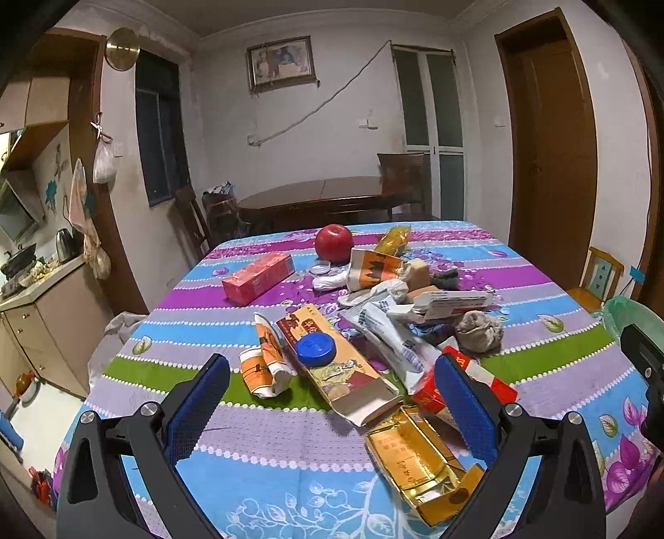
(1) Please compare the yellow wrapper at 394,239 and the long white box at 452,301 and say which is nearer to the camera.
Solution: the long white box
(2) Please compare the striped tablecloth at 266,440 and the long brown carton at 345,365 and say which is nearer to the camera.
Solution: the striped tablecloth
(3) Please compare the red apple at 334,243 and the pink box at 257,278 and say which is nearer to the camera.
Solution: the pink box
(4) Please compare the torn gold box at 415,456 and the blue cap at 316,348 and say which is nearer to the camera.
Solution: the torn gold box
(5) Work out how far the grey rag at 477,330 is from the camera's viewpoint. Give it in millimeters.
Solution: 243 mm
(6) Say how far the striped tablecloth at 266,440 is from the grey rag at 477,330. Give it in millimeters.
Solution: 243 mm
